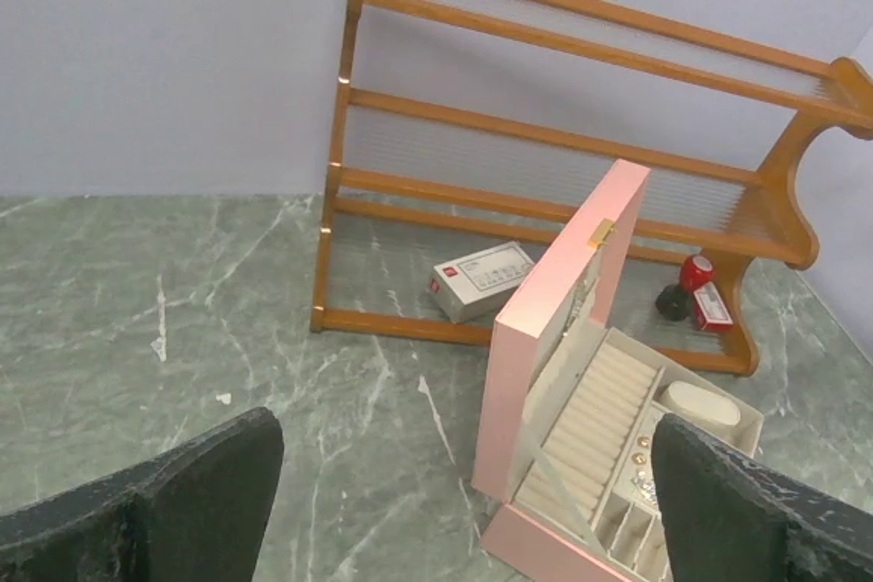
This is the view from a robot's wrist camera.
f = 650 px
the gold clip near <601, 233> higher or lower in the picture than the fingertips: Higher
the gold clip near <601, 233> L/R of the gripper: Right
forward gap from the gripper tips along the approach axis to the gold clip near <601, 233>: 251 mm
